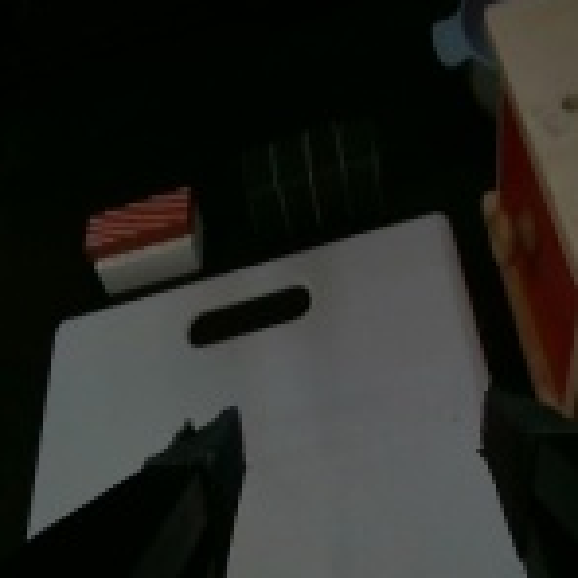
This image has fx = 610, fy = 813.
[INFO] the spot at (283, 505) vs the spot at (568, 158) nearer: The spot at (568, 158)
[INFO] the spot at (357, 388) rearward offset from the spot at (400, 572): 56 millimetres
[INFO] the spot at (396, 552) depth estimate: 293 millimetres
